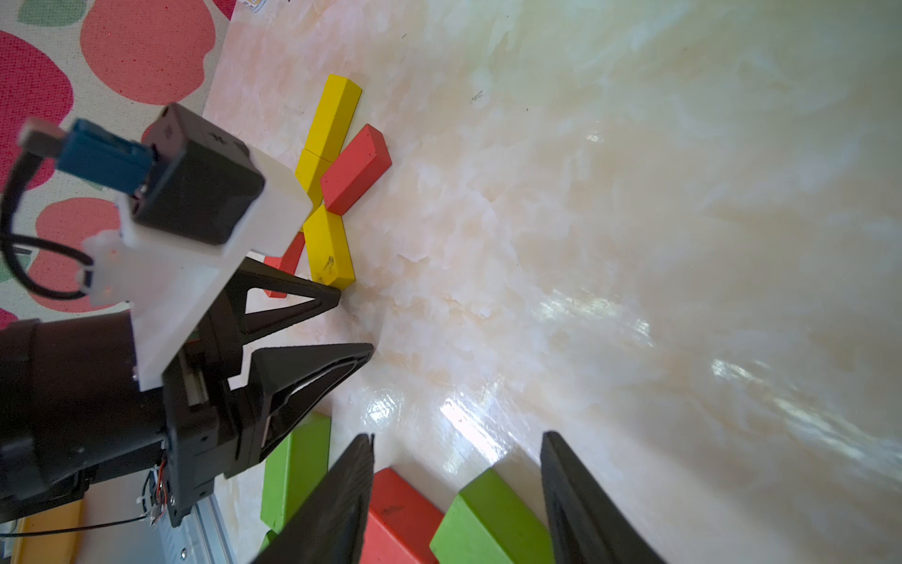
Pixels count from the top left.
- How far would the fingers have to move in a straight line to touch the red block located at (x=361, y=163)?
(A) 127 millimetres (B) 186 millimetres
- (B) 186 millimetres
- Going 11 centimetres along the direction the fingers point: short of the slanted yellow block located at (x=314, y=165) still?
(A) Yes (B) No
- (A) Yes
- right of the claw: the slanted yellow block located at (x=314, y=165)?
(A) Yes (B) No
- (B) No
